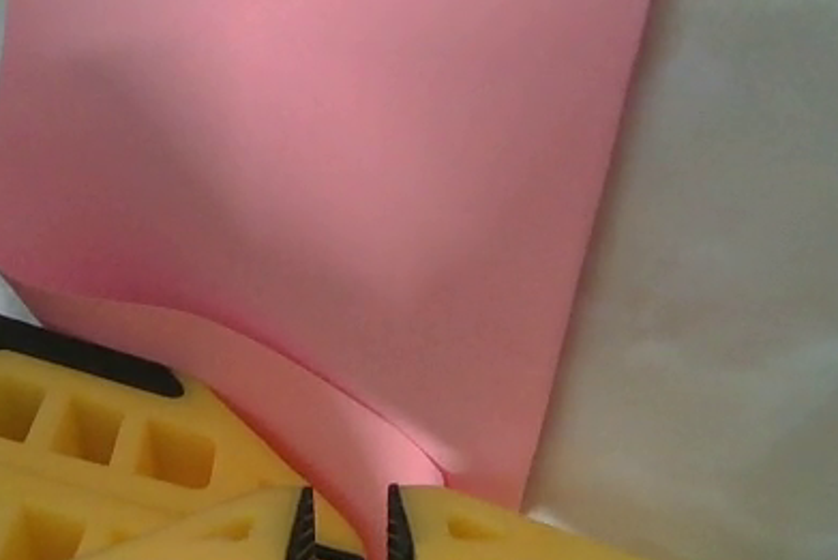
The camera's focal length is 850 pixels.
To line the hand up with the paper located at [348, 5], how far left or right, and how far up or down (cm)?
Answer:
left by 0.0 centimeters; up by 5.2 centimeters
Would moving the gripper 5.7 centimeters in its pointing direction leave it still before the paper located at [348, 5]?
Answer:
no
